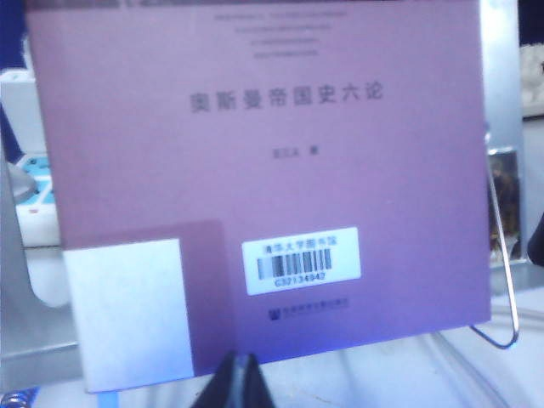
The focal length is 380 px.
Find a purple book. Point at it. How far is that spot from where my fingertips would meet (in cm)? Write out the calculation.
Where the fingertips would meet: at (241, 359), depth ≈ 9.5 cm
Purple book: at (256, 170), depth ≈ 12.7 cm
Forward = object depth − fingertip depth = 12.7 − 9.5 = 3.2 cm
Right of the fingertips ≈ 0.2 cm
Down from the fingertips ≈ -4.9 cm
Distance = √(forward² + right² + down²) = √(3.2² + 0.2² + (-4.9)²) = 5.9 cm
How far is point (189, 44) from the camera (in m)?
0.118
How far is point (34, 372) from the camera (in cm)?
15.6
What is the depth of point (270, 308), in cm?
13.3
